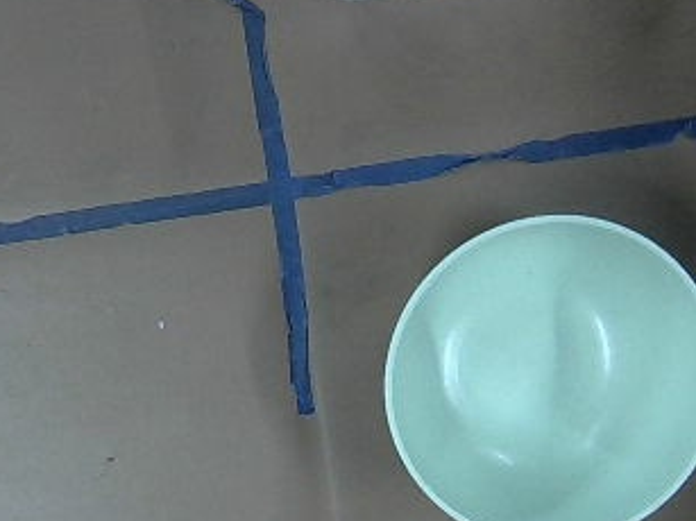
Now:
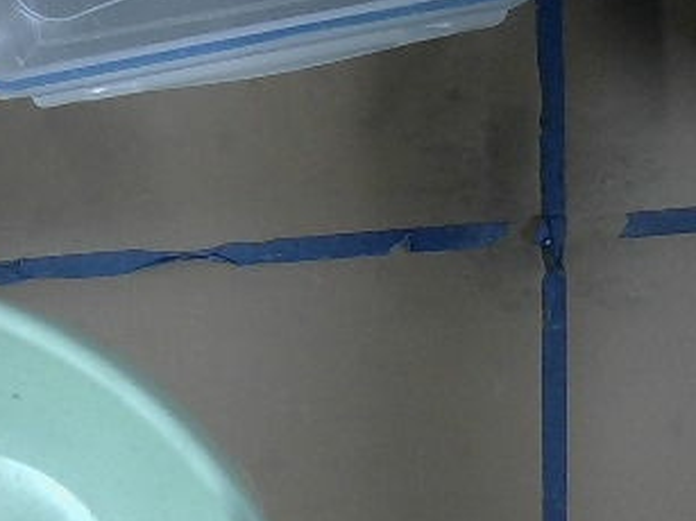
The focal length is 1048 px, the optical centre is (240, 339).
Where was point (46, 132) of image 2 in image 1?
[356, 50]
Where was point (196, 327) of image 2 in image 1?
[497, 223]
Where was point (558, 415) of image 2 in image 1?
out of view
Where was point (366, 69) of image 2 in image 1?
out of view
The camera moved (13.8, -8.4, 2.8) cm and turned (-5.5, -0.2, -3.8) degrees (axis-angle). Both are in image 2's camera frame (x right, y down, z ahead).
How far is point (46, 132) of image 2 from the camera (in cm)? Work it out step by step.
Match in image 1: (356, 50)
Lens distortion: small
With the camera's turn undone = (356, 50) rotated by (5.5, 0.2, 3.8) degrees = (386, -53)
Parallax in x = 386 - 46 = 340 px
Pixels from centre = 386 - 240 = 146 px
Depth = (focal length * move right - pixels from centre * move ahead) / parallax = (1048 * 13.8 - 146 * 2.8) / 340 = (14462.4 - 408.8) / 340 = 14053.6 / 340 = 41.3 cm
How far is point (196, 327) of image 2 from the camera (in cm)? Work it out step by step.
Match in image 1: (497, 223)
Lens distortion: small
With the camera's turn undone = (497, 223) rotated by (5.5, 0.2, 3.8) degrees = (515, 138)
Parallax in x = 515 - 196 = 319 px
Pixels from centre = 515 - 240 = 275 px
Depth = (focal length * move right - pixels from centre * move ahead) / parallax = (1048 * 13.8 - 275 * 2.8) / 319 = (14462.4 - 770) / 319 = 13692.4 / 319 = 42.9 cm
